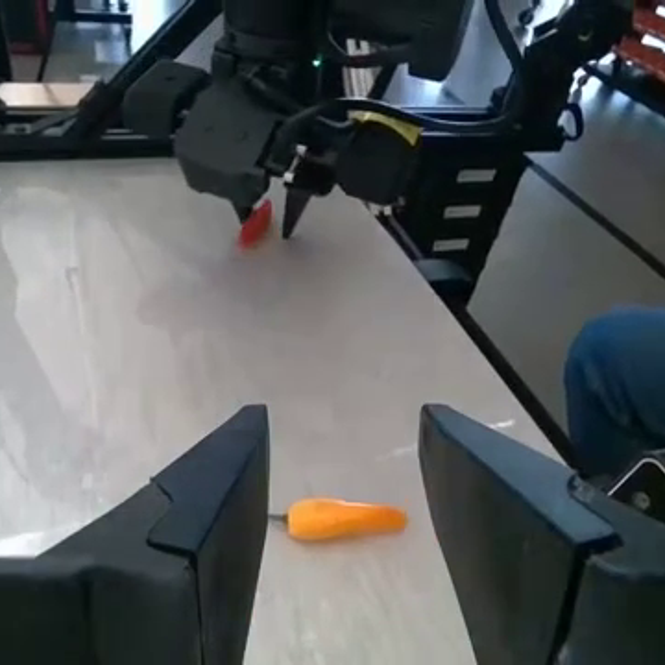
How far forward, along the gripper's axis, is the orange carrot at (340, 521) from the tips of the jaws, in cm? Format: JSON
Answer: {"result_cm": 12.2}
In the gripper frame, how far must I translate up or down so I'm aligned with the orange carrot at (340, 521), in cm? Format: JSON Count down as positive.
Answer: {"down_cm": 10.9}
